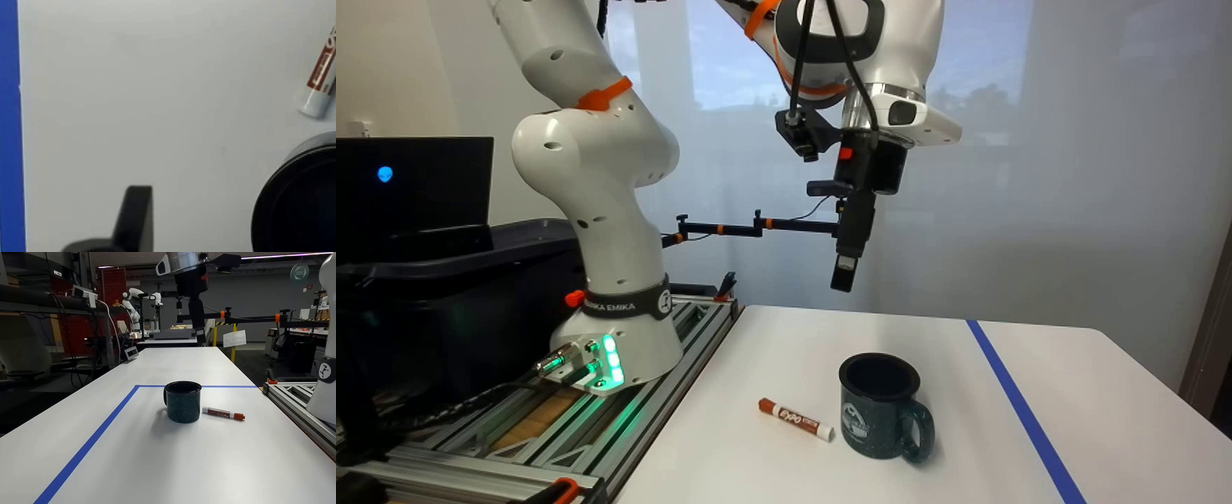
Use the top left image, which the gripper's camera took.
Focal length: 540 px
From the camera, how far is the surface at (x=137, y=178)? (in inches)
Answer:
16.4 inches
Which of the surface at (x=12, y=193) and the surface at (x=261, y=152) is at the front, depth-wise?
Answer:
the surface at (x=261, y=152)
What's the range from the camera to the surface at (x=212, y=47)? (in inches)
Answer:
15.3 inches
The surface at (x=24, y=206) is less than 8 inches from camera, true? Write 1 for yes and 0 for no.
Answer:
0
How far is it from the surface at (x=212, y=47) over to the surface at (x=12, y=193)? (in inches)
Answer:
8.0 inches
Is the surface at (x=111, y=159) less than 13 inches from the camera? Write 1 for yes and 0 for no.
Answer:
0
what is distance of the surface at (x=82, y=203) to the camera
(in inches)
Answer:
17.0 inches
